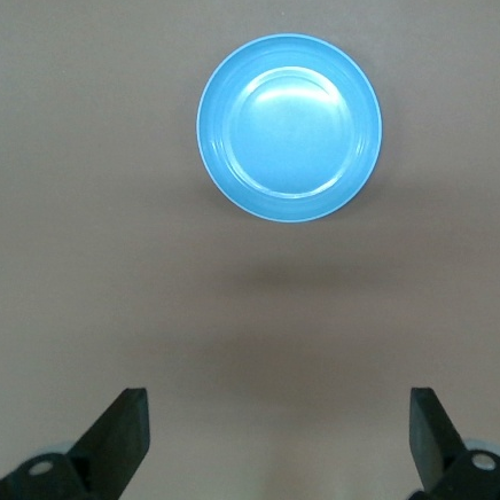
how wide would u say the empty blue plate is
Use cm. 19.8 cm
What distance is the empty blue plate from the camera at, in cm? 49.2 cm
